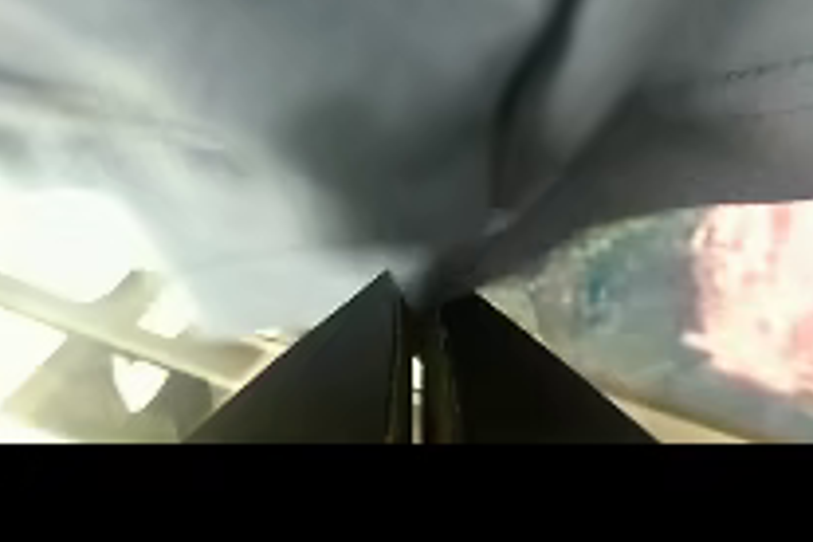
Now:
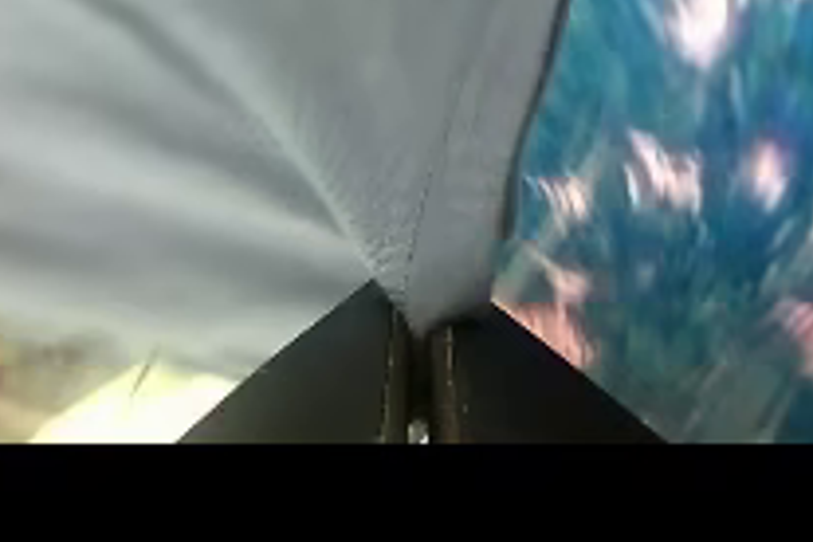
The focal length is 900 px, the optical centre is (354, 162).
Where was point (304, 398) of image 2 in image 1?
on the gripper
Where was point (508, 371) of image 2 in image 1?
on the gripper
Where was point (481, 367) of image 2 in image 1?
on the gripper
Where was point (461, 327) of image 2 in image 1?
on the gripper
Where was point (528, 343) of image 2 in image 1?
on the gripper
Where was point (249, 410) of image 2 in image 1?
on the gripper
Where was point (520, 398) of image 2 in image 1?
on the gripper
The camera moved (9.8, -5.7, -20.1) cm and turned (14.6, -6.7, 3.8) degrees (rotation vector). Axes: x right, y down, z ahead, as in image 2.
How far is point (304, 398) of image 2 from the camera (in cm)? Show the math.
In image 1: it moves with the camera, so can't triangulate
Estimated depth ≈ 10.9 cm
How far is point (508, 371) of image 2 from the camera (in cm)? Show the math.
In image 1: it moves with the camera, so can't triangulate
Estimated depth ≈ 11.7 cm
